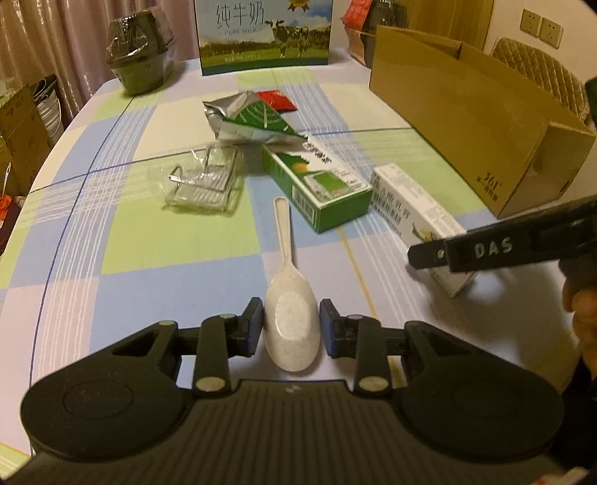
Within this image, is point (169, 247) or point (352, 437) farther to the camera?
point (169, 247)

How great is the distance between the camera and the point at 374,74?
16.25 inches

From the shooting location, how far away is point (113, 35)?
323 millimetres

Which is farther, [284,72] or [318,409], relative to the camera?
[284,72]

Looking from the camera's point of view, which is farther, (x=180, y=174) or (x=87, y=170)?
(x=87, y=170)

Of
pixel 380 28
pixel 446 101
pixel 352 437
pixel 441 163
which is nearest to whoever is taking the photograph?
pixel 352 437

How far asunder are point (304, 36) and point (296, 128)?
11.50 inches

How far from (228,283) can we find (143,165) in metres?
0.208

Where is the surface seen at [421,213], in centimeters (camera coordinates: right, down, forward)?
(9.9, -1.9, 20.0)

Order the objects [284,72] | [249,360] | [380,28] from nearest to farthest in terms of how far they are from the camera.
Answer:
[249,360], [380,28], [284,72]

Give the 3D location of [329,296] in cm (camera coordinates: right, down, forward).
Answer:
(2.6, 4.2, 19.9)

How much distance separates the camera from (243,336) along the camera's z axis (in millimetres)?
104

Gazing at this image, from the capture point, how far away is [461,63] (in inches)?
8.90

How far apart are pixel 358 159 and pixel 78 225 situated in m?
0.326

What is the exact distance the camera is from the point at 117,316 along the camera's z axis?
18.0cm

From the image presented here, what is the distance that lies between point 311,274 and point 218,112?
0.236 meters

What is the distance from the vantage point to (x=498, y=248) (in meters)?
0.107

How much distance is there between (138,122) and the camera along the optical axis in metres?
0.370

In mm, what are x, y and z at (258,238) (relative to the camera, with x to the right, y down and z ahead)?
(-30, 0, 232)

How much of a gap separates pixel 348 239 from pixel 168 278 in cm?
15.2

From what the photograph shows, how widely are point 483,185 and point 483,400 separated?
0.293 meters

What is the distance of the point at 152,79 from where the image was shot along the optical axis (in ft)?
1.415

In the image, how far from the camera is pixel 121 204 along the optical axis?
25.9cm
